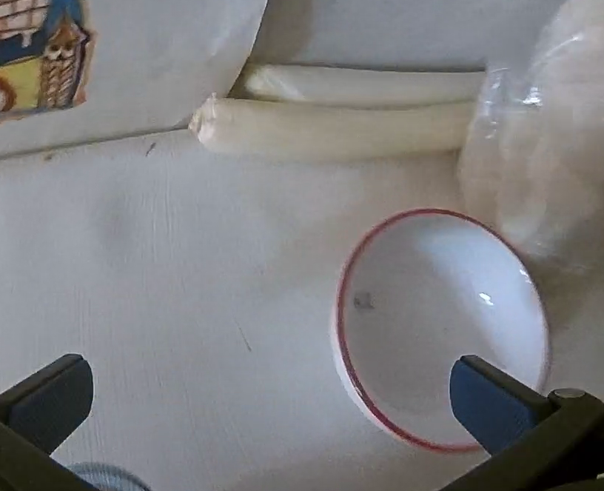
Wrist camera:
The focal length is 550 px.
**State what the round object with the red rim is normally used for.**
Holding food or soup

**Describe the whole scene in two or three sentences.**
A pale, lightly marked surface is seen from above, with the dark fingers of a gripper at the bottom corners. An empty-looking white bowl with a red rim is on the right, next to a clear plastic bag. Two long, pale stalks lie near the top, and a whitish sheet or bag with a colourful printed picture is at the upper left.

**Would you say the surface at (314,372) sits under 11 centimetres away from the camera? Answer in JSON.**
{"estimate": false}

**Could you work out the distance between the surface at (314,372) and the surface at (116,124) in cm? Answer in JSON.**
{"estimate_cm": 12.3}

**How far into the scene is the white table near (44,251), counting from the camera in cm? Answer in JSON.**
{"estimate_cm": 19.1}

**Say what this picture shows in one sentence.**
A white bowl with a red rim sits on a pale surface near two long, pale stalks that look like leeks or spring onions, with a clear plastic bag beside them.

